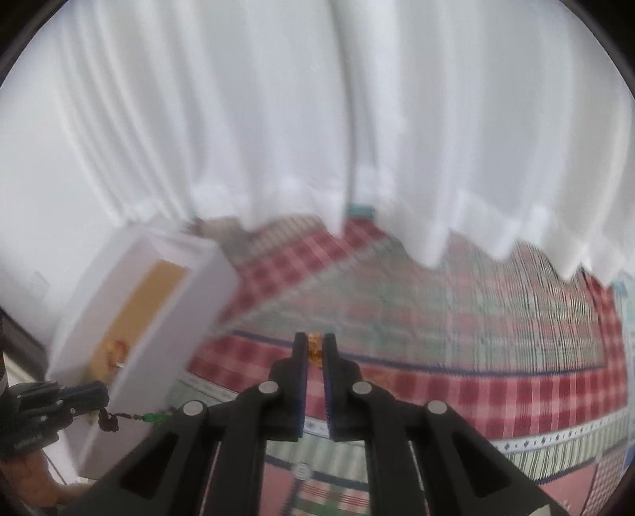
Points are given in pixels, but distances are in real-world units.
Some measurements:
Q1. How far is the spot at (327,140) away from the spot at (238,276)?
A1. My estimate is 278 mm.

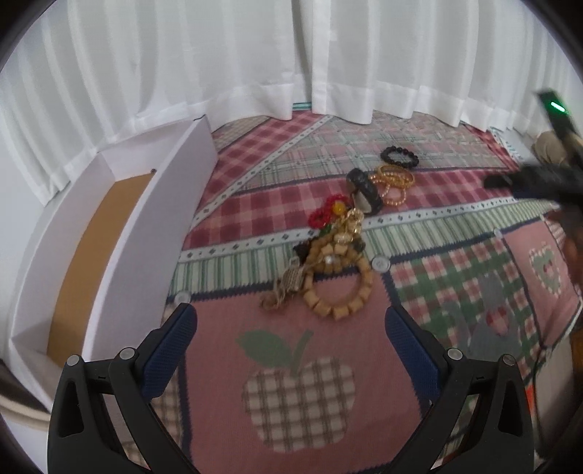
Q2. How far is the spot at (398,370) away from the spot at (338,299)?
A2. My estimate is 104 mm.

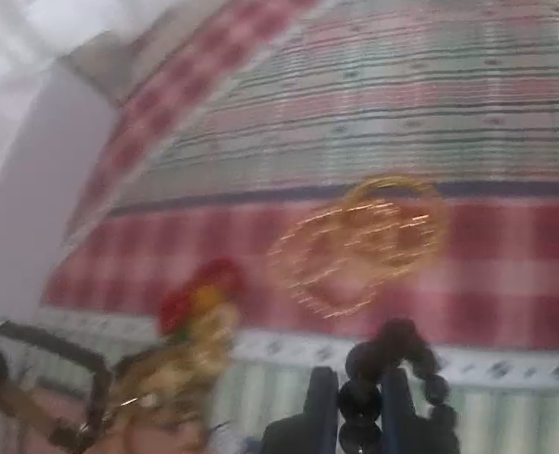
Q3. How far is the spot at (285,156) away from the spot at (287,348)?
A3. My estimate is 137 mm.

